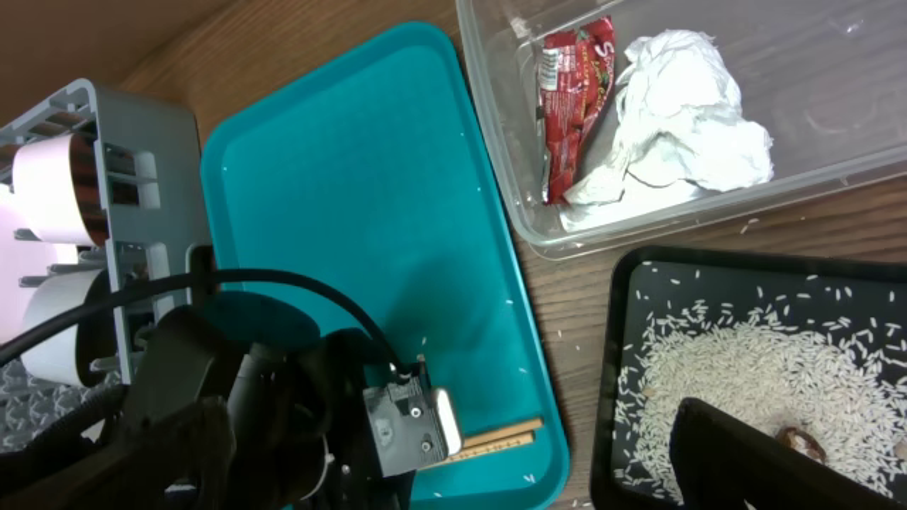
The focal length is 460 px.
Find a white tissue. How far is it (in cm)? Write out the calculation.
Location: (685, 136)
Endpoints: (654, 37), (669, 184)
Apparent span = sqrt((669 - 654)^2 + (184 - 37)^2) = 148 px
Physical span: about 9.6 cm
Distance = focal length * physical span / apparent span = 460 * 9.6 / 148 = 29.8 cm
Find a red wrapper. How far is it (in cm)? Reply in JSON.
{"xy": [577, 50], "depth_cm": 33.1}
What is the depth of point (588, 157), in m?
0.331
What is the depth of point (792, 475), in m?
0.063
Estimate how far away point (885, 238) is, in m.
0.275
